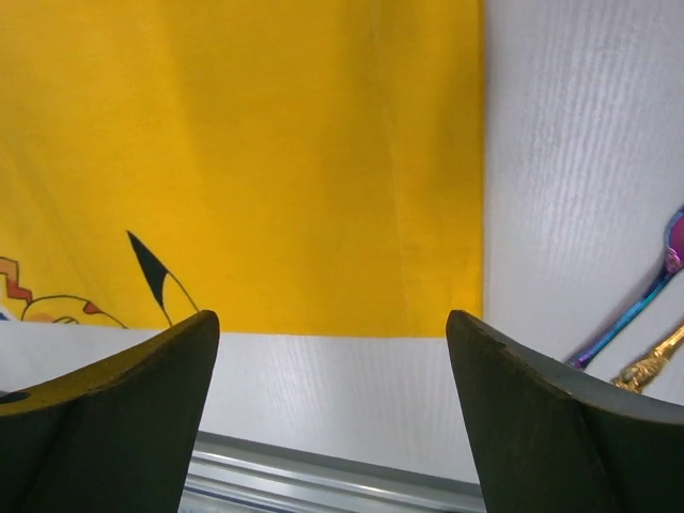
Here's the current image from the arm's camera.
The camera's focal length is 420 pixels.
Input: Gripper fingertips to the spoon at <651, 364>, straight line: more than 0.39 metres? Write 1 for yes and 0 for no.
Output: 0
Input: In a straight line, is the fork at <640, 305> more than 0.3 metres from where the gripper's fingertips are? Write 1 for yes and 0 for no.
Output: 0
